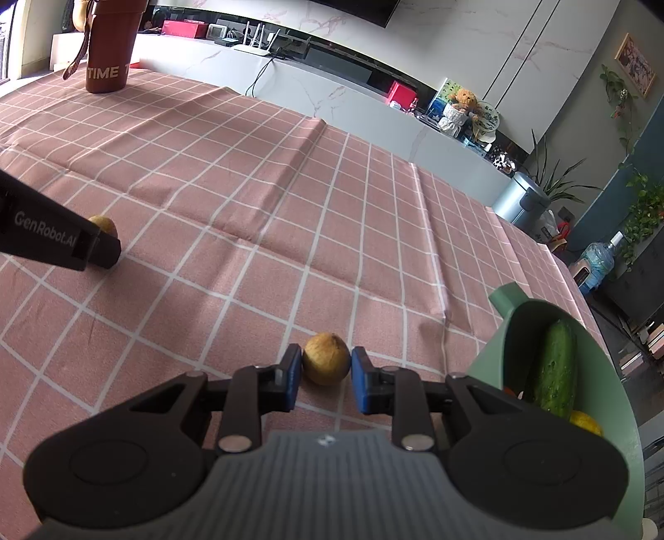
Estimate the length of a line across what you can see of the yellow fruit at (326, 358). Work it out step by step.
Real span ~ 2.5 cm
Edges: (326, 332), (326, 385)
Apparent span = 385 - 332 = 53 px
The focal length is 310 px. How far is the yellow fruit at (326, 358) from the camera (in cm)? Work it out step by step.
Distance = focal length * real span / apparent span = 310 * 2.5 / 53 = 14.6 cm
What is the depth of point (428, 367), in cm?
19.7
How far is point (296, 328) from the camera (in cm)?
18.3
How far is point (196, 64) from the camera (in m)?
1.270
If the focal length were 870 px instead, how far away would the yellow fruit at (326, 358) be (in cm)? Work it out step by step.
Distance = focal length * real span / apparent span = 870 * 2.5 / 53 = 41.0 cm
